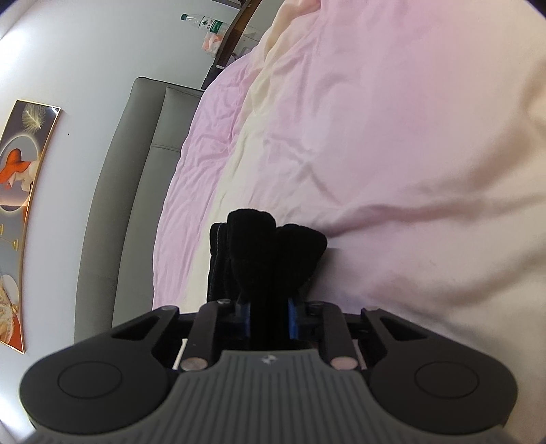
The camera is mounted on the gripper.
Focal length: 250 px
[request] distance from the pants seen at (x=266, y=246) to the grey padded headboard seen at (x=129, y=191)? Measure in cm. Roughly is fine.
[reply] 109 cm
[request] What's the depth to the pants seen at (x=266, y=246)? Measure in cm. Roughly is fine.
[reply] 12 cm
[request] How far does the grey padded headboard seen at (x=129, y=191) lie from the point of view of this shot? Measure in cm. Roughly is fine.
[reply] 99 cm
